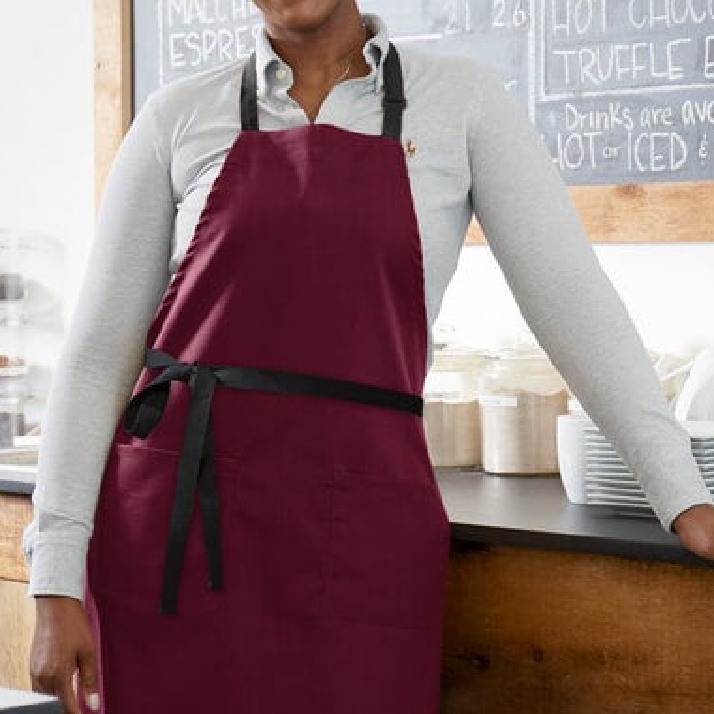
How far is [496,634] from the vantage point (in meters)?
2.26

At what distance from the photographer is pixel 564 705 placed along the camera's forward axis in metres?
2.19

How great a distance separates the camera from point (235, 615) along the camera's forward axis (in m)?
2.05

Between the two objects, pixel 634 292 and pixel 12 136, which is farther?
pixel 12 136

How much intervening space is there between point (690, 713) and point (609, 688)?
113mm

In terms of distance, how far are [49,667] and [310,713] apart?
11.6 inches

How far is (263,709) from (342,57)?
0.74 metres

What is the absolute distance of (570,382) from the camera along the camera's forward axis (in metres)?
2.12

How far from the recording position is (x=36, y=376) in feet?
12.6

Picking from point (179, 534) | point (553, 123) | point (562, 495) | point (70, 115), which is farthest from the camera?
point (70, 115)

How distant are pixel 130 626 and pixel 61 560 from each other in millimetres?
106

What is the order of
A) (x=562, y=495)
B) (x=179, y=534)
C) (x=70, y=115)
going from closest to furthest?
(x=179, y=534) → (x=562, y=495) → (x=70, y=115)

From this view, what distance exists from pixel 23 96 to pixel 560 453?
1.85 metres

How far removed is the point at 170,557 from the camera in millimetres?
2053

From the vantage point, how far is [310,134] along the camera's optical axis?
209cm

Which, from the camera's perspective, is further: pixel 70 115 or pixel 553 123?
pixel 70 115

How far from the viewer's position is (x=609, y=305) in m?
2.08

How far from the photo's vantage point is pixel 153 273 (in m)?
2.16

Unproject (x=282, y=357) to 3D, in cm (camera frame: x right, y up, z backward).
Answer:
(-8, 0, -206)

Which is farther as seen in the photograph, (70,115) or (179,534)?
(70,115)

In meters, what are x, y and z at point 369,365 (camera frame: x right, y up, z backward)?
(0.01, -0.01, -2.06)

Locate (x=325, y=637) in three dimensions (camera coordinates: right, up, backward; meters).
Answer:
(-0.03, -0.30, -2.05)

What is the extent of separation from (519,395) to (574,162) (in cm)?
45
